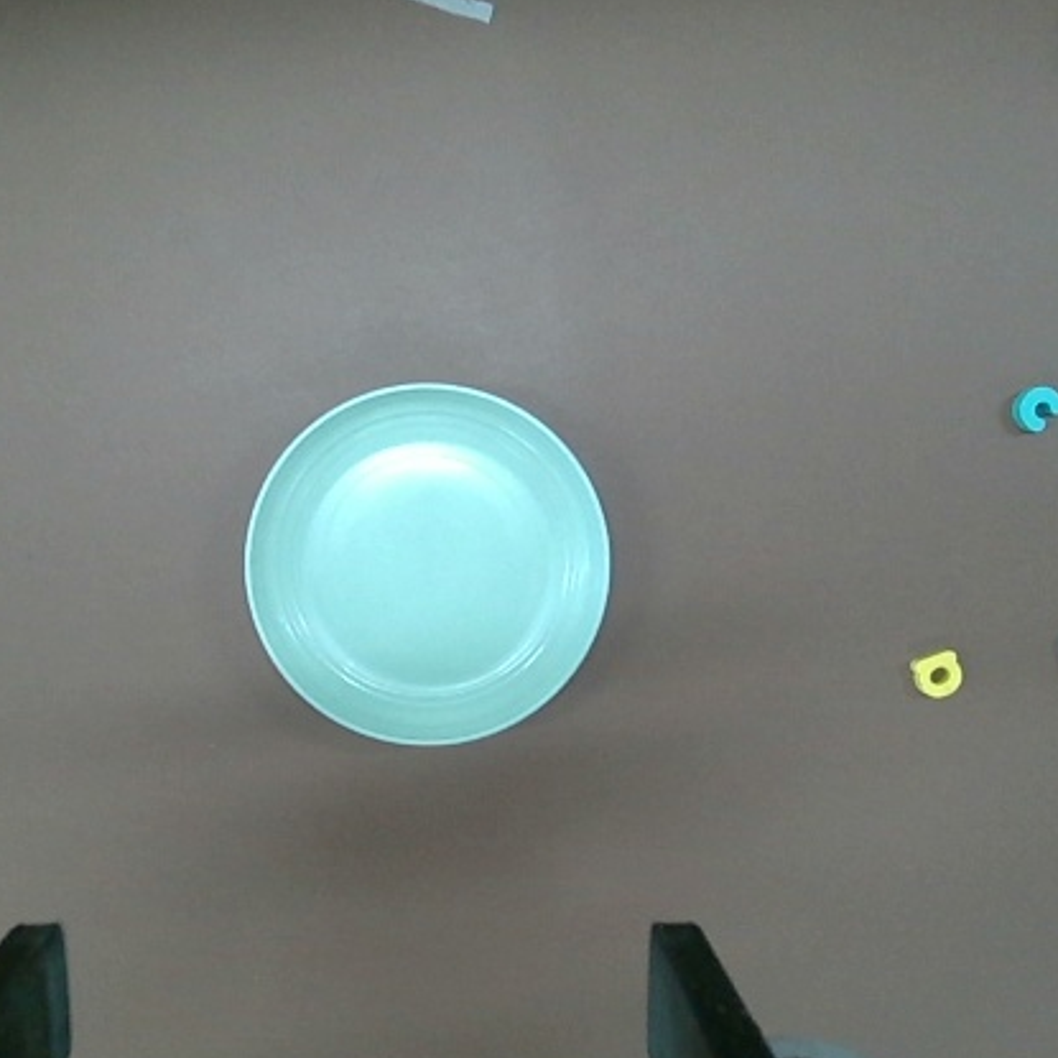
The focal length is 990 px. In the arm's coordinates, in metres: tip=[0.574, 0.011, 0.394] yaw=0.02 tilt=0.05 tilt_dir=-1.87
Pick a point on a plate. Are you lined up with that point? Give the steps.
Plate: at (429, 534)
Going straight down, the gripper lands at: (415, 590)
Offset right in the image ≈ 0.009 m
Offset up in the image ≈ 0.031 m
Image right, in the arm's axes = (cos(yaw), sin(yaw)) = (cos(0.02), sin(0.02)) = (1.000, 0.020)
Image up, in the arm's axes = (-sin(yaw), cos(yaw)) = (-0.020, 1.000)
Move = offset right × image right + offset up × image up = 0.009 × (1.000, 0.020) + 0.031 × (-0.020, 1.000) = (0.008, 0.031) m
New position = tip + move = (0.574, 0.011) + (0.008, 0.031) = (0.582, 0.042) m
Distance to move = √(0.008² + 0.031²) = 0.032 m
Lined up (within 0.02 m)? 0.032 ≥ 0.02, so no
